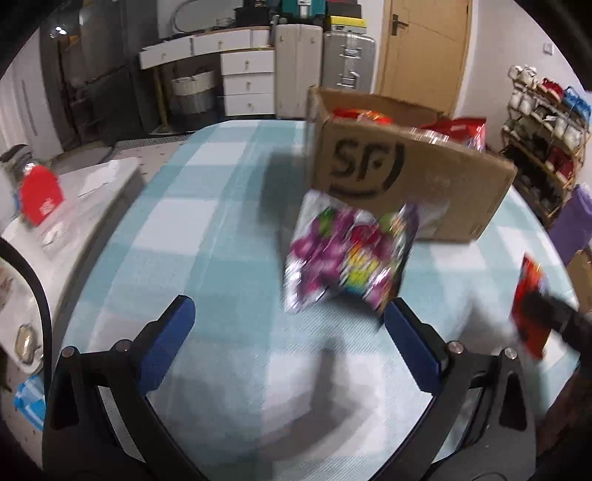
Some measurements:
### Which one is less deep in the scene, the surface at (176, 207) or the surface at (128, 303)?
The surface at (128, 303) is closer to the camera.

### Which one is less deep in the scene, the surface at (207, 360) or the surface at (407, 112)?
The surface at (207, 360) is closer to the camera.

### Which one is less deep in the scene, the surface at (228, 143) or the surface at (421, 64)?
The surface at (228, 143) is closer to the camera.

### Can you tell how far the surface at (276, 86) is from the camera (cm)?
156.9 centimeters or so.

